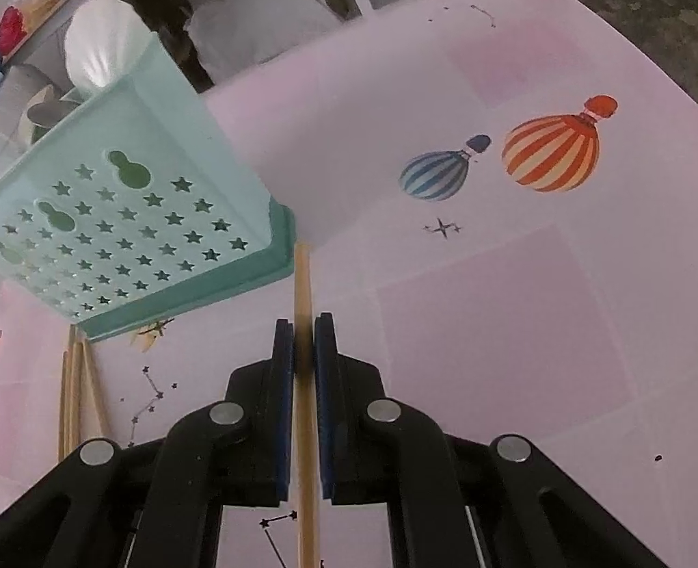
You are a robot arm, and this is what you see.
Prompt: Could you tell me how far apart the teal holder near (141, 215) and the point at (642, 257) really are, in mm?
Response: 247

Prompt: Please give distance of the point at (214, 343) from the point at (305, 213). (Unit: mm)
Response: 99

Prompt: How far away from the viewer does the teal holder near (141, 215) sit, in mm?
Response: 194

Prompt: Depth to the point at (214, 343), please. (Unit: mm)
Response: 237

